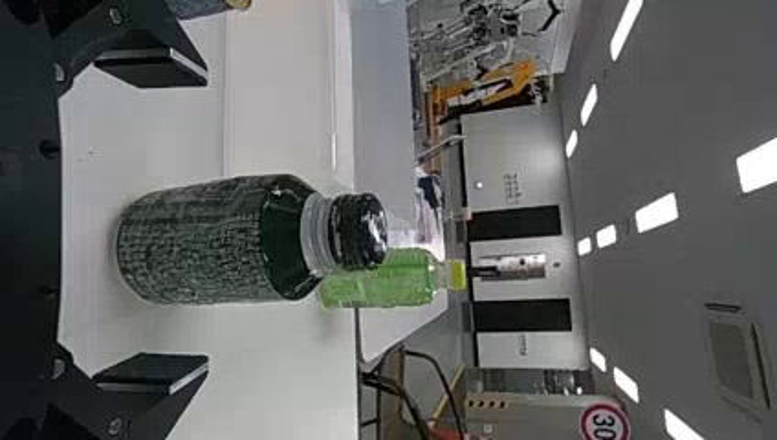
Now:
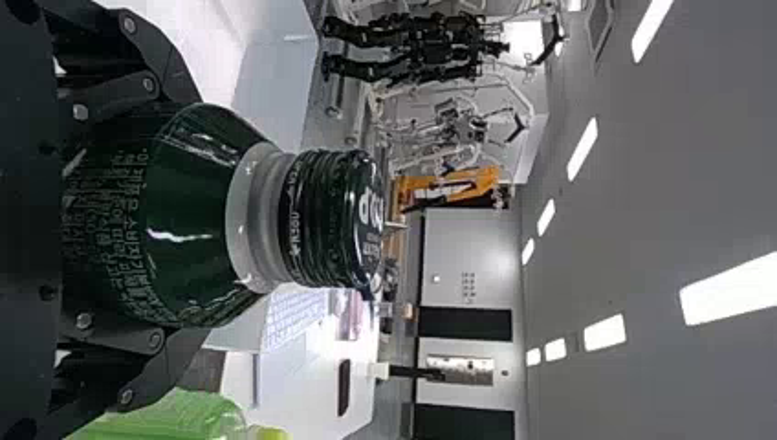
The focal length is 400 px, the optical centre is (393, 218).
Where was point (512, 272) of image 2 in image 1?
[556, 168]
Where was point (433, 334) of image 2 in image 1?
[482, 238]
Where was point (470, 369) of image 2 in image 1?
[522, 265]
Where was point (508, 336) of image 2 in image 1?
[558, 230]
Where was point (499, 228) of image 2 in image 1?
[539, 124]
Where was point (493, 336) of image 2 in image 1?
[543, 232]
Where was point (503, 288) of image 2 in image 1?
[548, 185]
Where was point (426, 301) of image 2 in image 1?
[471, 208]
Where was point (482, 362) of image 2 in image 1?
[534, 257]
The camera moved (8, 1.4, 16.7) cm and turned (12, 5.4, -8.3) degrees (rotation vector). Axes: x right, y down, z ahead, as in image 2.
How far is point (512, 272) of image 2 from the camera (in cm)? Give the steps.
In image 1: (556, 168)
Lens distortion: small
Without the rotation = (556, 168) rotated by (-12, -5.4, 8.3) degrees = (513, 273)
Shift in x = 513 − 512 = 1 px, too small to triangulate
Depth ≈ 722.5 cm
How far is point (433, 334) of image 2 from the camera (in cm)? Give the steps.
In image 1: (482, 238)
Lens distortion: small
Without the rotation = (482, 238) rotated by (-12, -5.4, 8.3) degrees = (436, 333)
Shift in x = 436 − 433 = 3 px, too small to triangulate
Depth ≈ 709.2 cm
